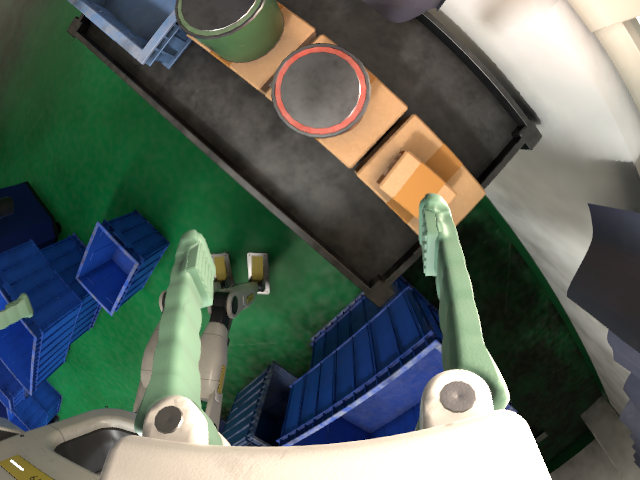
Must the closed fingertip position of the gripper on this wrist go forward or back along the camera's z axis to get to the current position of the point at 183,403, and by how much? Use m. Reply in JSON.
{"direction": "back", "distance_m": 0.106}

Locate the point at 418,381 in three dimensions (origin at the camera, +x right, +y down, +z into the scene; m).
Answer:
(0.445, 0.639, 1.226)

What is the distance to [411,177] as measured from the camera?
363 millimetres

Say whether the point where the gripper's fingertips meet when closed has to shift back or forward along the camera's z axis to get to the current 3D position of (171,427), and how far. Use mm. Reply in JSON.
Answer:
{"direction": "back", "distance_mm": 113}

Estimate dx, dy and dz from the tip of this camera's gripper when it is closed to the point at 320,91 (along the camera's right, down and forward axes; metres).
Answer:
(0.005, -0.131, 0.077)

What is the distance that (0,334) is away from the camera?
1102mm

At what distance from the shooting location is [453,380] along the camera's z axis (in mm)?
67

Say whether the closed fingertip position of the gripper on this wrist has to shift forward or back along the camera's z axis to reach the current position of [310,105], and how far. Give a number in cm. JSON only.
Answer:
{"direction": "forward", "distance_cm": 8.2}

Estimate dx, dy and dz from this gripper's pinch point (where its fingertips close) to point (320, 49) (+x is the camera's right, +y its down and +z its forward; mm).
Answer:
(5, -171, 64)

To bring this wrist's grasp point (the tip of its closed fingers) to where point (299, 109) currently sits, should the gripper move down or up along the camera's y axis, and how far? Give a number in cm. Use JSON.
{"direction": "up", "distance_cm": 11.7}

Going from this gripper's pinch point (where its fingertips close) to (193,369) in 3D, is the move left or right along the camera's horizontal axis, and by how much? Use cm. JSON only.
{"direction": "left", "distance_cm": 4.3}

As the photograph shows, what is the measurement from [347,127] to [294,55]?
0.085m

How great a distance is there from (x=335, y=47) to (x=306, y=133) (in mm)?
86

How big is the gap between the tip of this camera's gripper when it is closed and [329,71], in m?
0.164

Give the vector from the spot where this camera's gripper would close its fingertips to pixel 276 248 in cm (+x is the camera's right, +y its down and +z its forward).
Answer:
(-20.9, 4.5, 130.9)

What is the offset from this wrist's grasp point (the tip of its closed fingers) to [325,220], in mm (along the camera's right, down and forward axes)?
(14, -30, 332)

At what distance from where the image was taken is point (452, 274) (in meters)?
0.108

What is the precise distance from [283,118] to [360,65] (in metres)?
0.087

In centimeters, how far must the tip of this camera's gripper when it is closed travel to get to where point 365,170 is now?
25.3

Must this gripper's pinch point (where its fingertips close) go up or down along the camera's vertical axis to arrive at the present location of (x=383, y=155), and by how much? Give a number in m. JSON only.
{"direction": "up", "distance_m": 0.111}
